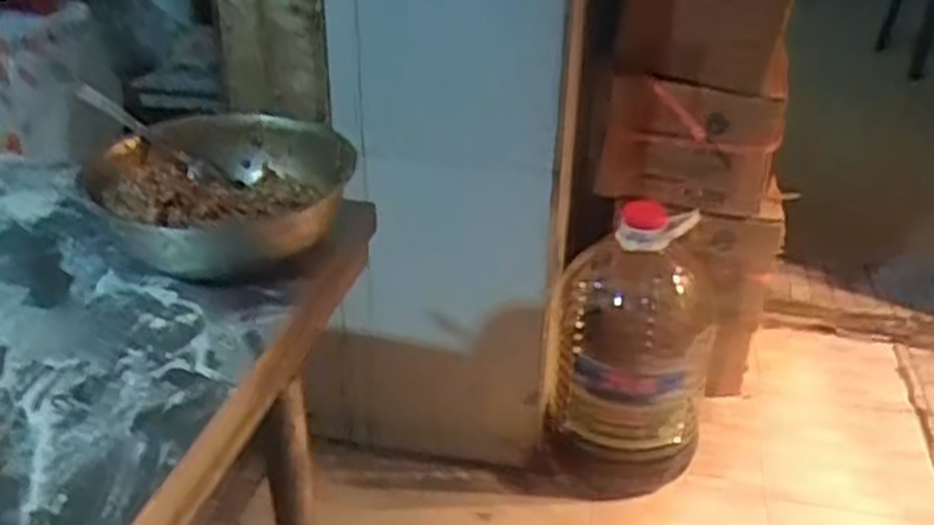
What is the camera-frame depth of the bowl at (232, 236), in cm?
81.4
